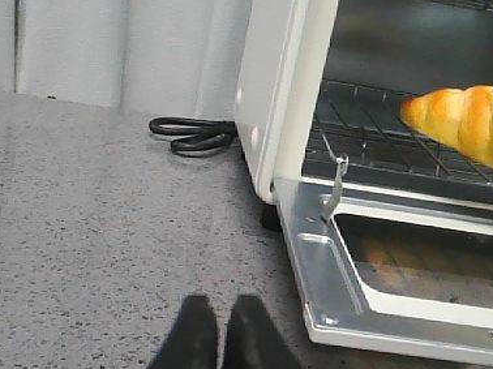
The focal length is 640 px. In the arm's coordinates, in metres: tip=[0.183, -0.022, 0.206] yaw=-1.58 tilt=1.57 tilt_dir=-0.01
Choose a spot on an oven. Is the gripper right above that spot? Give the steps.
Oven: at (283, 54)
Where the gripper would land: below the picture
Error right in the picture ≈ 0.039 m
Error up in the picture ≈ 0.286 m
Picture right, in the arm's axes = (cos(yaw), sin(yaw)) = (cos(-1.58), sin(-1.58)) = (-0.009, -1.000)
Picture up, in the arm's axes = (-sin(yaw), cos(yaw)) = (1.000, -0.009)
Move = error right × picture right + error up × picture up = 0.039 × (-0.009, -1.000) + 0.286 × (1.000, -0.009) = (0.286, -0.042) m
Target = tip + move = (0.183, -0.022) + (0.286, -0.042) = (0.469, -0.064) m
Length of the move = √(0.286² + (-0.042)²) = 0.289 m
Lined up (within 0.02 m)? 0.289 ≥ 0.02, so no
